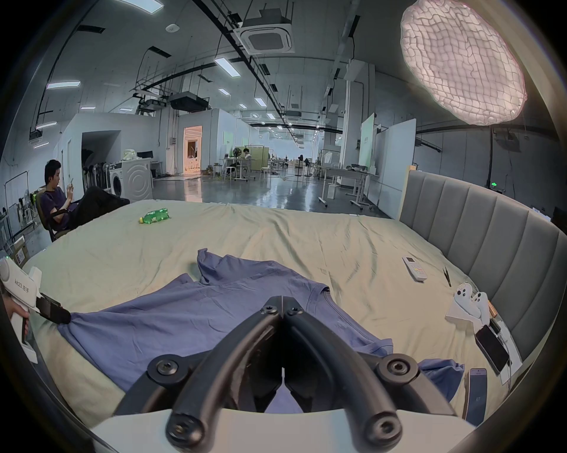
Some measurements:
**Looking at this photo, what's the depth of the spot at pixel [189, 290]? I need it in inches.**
12.8

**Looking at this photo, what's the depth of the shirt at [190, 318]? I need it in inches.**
10.4

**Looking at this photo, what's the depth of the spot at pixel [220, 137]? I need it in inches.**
238.1

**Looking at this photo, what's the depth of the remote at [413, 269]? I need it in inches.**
17.5

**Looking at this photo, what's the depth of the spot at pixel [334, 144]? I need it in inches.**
248.9

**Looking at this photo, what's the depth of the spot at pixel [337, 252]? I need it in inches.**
22.0

